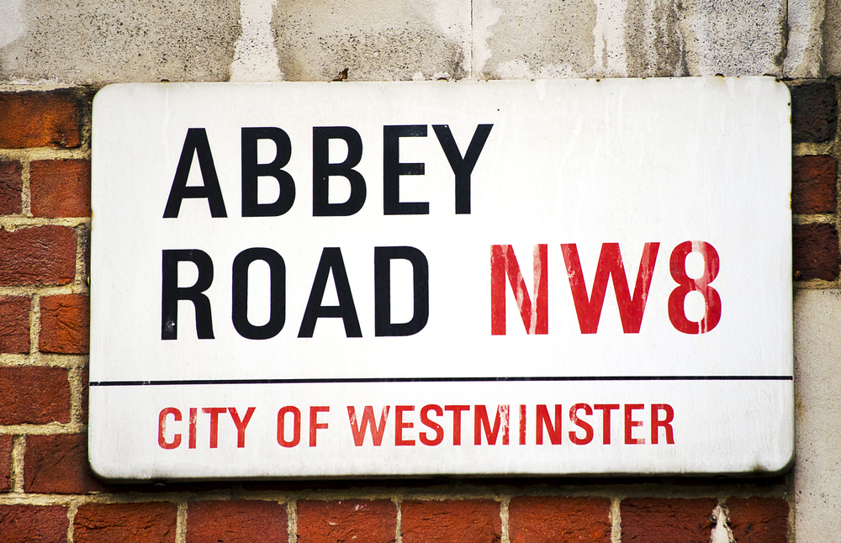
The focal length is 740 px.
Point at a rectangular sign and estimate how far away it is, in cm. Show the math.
Pixel: (442, 279)
Endpoints: (94, 284), (790, 279)
Span in the image = √((790 − 94)² + (284 − 279)²) = 696 px
True span ≈ 75.7 cm
Distance = focal length × true span / span in the image = 740 × 75.7 / 696 = 80.5 cm
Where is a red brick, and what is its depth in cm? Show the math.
Pixel: (58, 465)
Endpoints: (24, 455), (107, 487)
Span in the image = √((107 − 24)² + (487 − 455)²) = 89 px
True span ≈ 9.7 cm
Distance = focal length × true span / span in the image = 740 × 9.7 / 89 = 80.7 cm
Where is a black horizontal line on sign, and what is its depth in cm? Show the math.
Pixel: (489, 380)
Endpoints: (95, 385), (791, 380)
Span in the image = √((791 − 95)² + (385 − 380)²) = 696 px
True span ≈ 75.1 cm
Distance = focal length × true span / span in the image = 740 × 75.1 / 696 = 79.8 cm
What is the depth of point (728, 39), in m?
0.826
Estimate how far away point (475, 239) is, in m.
0.804
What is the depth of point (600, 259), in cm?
80.2
